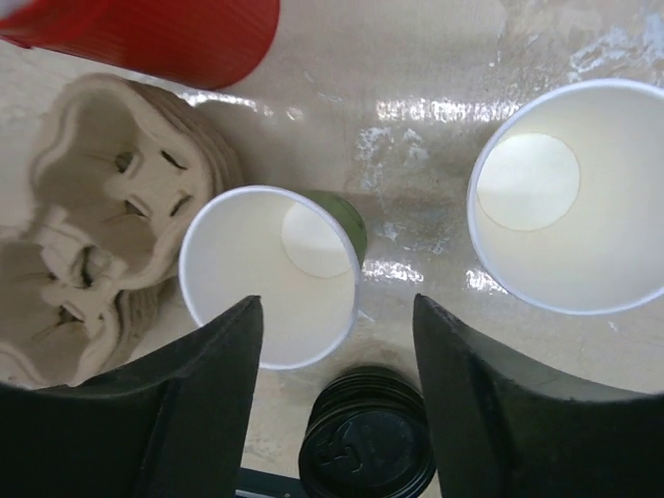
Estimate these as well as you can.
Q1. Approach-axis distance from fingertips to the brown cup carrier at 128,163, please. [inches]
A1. 5 inches

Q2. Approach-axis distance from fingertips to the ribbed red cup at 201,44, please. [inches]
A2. 5 inches

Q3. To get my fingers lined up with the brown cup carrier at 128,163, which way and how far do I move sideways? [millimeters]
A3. 139 millimeters left

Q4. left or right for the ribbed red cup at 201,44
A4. left

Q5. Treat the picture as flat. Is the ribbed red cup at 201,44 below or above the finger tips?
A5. above

